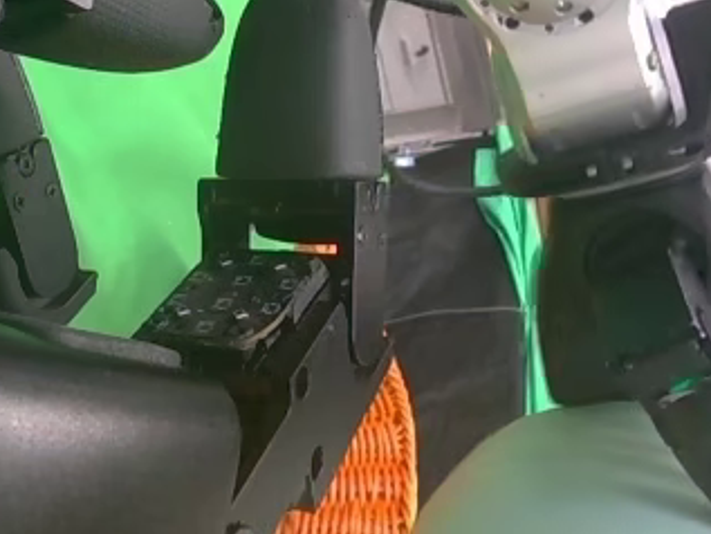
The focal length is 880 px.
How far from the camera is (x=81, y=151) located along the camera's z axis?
1.186 feet

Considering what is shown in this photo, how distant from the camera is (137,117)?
0.411 m

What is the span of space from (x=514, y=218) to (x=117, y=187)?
95.5 cm

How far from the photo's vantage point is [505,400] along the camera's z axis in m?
1.094

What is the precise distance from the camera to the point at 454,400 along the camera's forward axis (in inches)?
43.41

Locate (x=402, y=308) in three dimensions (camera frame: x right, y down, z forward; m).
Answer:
(0.060, 0.054, 1.208)

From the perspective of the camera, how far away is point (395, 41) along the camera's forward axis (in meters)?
2.294

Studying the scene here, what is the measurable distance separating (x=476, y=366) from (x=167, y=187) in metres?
0.756

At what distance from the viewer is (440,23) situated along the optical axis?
225.5 cm

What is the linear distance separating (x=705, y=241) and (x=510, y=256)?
93.3 centimetres

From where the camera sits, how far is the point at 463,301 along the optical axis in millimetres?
1199

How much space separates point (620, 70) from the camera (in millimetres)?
296

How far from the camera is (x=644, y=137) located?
0.306 meters

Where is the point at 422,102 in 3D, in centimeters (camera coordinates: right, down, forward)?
(17.8, -45.0, 237.7)

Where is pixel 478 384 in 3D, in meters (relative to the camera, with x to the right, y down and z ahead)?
(0.148, 0.143, 1.112)
